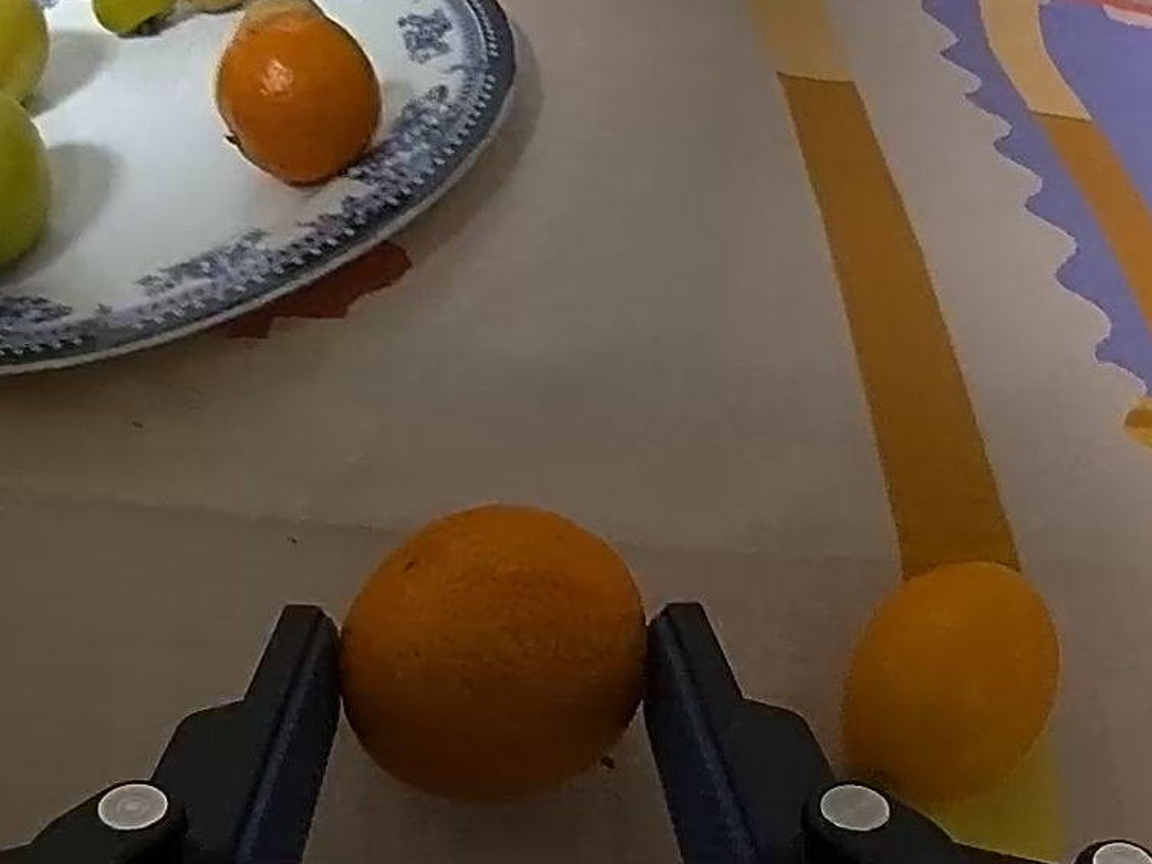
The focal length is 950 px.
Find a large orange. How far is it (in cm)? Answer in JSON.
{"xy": [491, 652], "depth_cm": 10.3}
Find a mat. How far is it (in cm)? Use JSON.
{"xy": [632, 318], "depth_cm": 19.5}
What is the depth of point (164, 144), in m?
0.239
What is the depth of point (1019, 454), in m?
0.170
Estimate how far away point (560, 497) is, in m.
0.166
